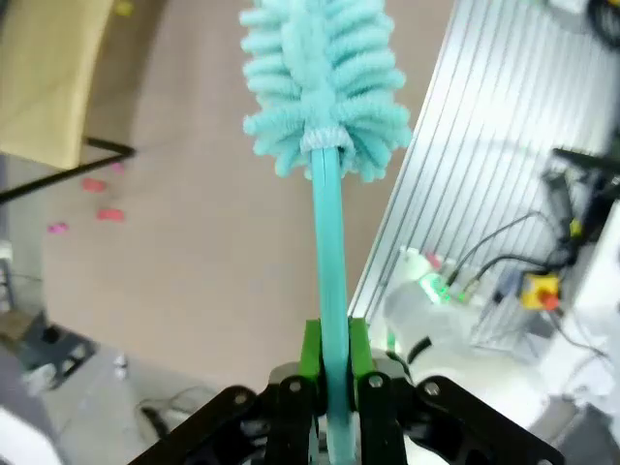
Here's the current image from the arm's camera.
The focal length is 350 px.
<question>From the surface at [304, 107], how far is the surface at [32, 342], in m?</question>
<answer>I'd say 1.886 m.</answer>
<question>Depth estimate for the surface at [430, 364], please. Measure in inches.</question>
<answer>Somewhere near 19.8 in.</answer>
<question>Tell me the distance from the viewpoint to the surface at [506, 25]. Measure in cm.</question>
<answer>I'd estimate 53.3 cm.</answer>
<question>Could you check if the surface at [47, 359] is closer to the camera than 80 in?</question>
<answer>yes</answer>
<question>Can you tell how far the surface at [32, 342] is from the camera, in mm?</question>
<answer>1275 mm from the camera.</answer>
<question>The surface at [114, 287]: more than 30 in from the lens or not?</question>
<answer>no</answer>
